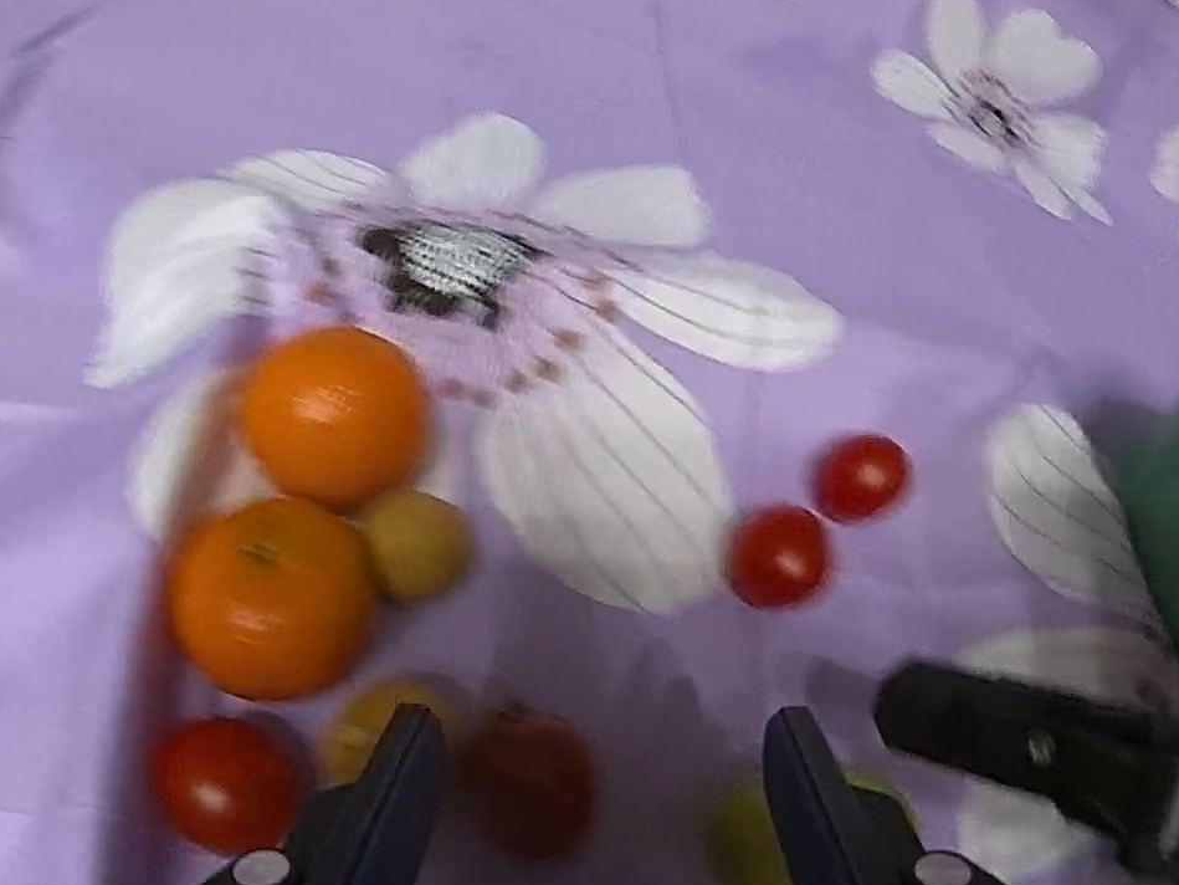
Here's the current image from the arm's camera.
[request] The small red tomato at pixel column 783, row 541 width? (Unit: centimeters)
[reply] I'd say 2.6 cm.
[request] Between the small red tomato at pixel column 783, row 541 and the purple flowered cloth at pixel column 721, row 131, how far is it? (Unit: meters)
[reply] Just about 0.249 m.
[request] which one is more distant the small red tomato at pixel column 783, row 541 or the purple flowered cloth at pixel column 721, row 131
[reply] The purple flowered cloth is more distant.
